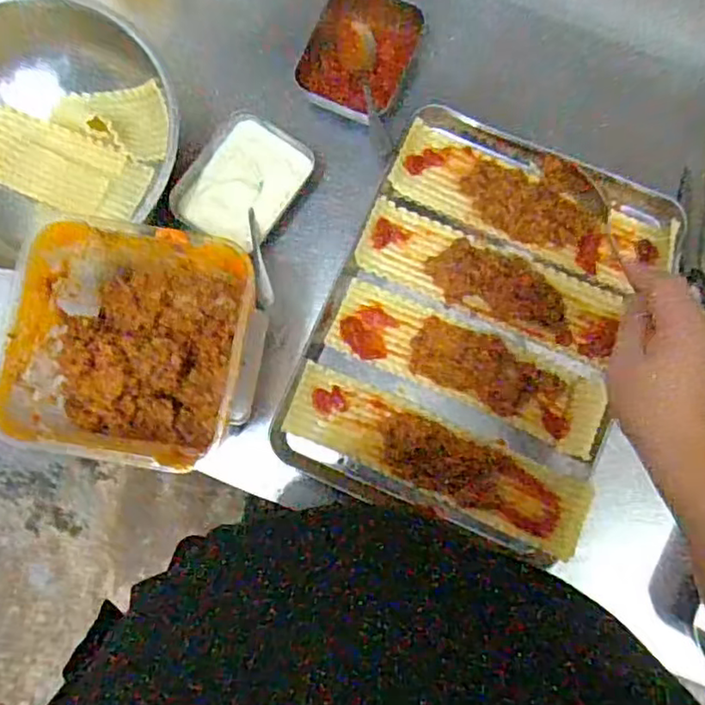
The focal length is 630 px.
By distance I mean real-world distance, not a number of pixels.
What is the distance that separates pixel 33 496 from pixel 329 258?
1.066 meters

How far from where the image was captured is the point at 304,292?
0.642 metres

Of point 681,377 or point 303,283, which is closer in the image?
point 681,377

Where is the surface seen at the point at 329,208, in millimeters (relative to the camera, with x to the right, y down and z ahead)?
(-23, -148, 648)

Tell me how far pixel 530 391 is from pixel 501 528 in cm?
13.8

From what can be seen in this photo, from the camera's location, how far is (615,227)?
65.2 centimetres

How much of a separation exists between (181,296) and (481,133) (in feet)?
1.163

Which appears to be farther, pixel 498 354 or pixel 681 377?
pixel 498 354

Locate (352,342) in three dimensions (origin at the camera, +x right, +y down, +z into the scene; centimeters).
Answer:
(0.0, -1.0, 64.2)

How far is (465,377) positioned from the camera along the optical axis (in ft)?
2.099

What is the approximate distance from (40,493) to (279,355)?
0.994m

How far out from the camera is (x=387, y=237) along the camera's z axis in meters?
0.648

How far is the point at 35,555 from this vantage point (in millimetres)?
1350

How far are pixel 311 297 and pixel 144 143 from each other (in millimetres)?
233

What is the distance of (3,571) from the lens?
135.1 centimetres

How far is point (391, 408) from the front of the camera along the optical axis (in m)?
0.638

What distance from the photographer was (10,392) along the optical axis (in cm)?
48.1

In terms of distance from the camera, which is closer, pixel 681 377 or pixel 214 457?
pixel 681 377

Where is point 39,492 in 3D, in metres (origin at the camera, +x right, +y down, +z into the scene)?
(-0.678, 0.303, 1.368)

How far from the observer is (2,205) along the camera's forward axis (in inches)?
26.07

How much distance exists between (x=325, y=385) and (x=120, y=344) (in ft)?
0.674

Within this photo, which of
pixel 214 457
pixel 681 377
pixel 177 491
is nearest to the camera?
pixel 681 377

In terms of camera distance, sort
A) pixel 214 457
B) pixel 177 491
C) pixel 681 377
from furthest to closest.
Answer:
pixel 177 491, pixel 214 457, pixel 681 377
